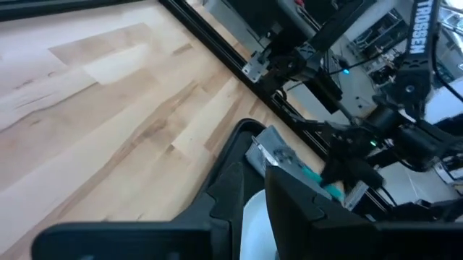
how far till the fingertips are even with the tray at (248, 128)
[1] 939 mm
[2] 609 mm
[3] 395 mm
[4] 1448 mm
3
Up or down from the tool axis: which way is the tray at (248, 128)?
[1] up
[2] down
2
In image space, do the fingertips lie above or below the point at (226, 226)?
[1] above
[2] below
1
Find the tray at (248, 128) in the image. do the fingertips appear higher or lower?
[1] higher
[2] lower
2
